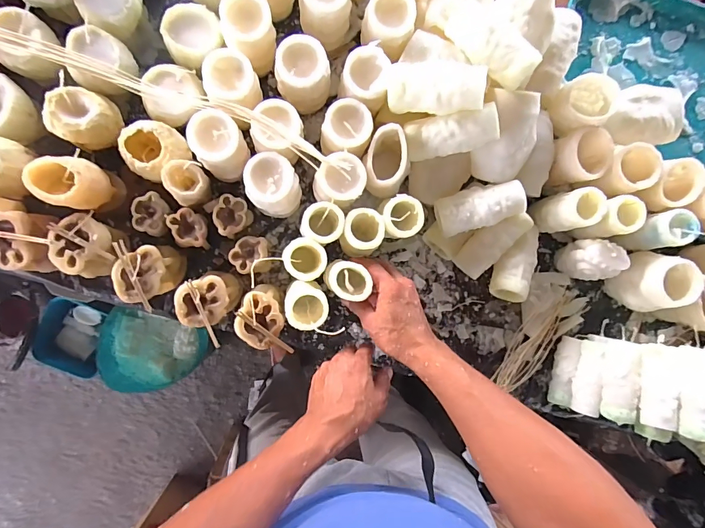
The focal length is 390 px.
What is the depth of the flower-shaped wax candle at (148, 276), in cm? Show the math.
Edge pixels: (111, 271), (186, 271)
Actual size ≈ 9.9 cm
Apparent size = 186 - 111 = 75 px
Distance = focal length × actual size / apparent size = 390 × 9.9 / 75 = 51.5 cm
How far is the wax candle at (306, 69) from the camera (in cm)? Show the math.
Edge pixels: (303, 34), (303, 114)
Actual size ≈ 10.5 cm
Apparent size = 114 - 34 = 80 px
Distance = focal length × actual size / apparent size = 390 × 10.5 / 80 = 51.2 cm
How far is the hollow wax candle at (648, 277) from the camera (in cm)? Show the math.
Edge pixels: (604, 282), (704, 282)
Actual size ≈ 14.8 cm
Apparent size = 704 - 604 = 100 px
Distance = focal length × actual size / apparent size = 390 × 14.8 / 100 = 57.7 cm
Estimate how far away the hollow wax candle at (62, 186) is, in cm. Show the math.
Edge pixels: (21, 173), (114, 190)
Actual size ≈ 11.5 cm
Apparent size = √((114 - 21)² + (190 - 173)²) = 95 px
Distance = focal length × actual size / apparent size = 390 × 11.5 / 95 = 47.2 cm
